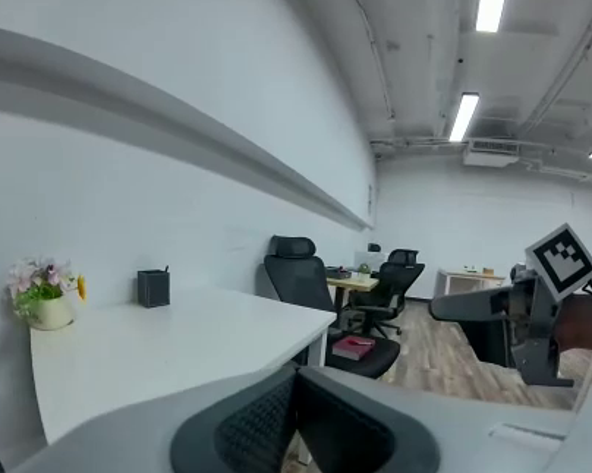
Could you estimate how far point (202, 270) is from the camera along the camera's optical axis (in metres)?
0.974

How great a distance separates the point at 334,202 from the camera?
230.2 cm

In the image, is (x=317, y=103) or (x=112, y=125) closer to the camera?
(x=112, y=125)

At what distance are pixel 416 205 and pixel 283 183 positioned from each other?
11.740 ft

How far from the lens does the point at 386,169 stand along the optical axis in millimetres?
4461

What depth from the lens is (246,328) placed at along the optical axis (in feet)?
1.870

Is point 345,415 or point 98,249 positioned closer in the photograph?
point 345,415

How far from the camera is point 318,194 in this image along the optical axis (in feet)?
6.484

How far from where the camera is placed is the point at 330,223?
2499 millimetres

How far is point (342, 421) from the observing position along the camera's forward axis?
0.066m

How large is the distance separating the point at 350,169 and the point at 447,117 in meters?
2.119

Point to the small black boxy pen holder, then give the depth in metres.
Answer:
[151,287], 0.650 metres

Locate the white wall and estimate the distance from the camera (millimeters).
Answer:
(117, 180), 632 millimeters

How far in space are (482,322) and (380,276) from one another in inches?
76.36

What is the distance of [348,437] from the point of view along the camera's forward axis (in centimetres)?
6.3

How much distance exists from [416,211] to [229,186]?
4.078 metres

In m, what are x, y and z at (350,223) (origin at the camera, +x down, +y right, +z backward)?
(-0.204, 0.817, -3.254)

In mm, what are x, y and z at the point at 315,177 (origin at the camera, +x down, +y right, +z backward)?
(-456, 152, -1696)

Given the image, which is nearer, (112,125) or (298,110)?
(112,125)
